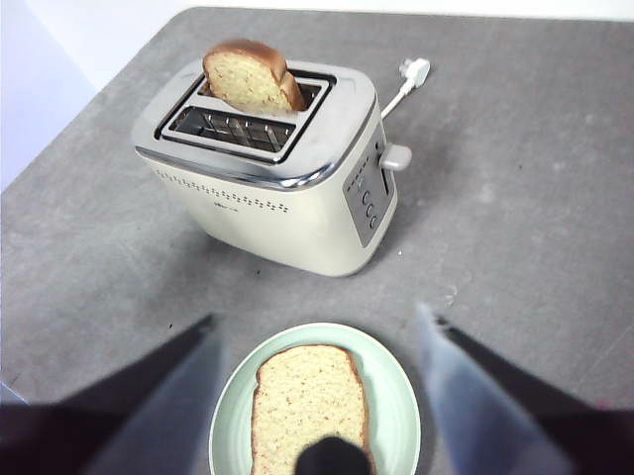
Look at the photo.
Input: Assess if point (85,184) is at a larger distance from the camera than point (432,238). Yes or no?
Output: yes
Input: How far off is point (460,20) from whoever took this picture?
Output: 73.2 centimeters
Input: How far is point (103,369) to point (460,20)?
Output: 73.2 centimeters
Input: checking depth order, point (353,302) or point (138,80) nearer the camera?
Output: point (353,302)
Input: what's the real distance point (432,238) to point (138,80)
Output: 69.5 centimeters
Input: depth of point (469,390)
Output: 9.8 centimeters
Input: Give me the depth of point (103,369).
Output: 53.3 centimeters
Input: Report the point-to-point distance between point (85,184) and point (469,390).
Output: 78.2 centimeters
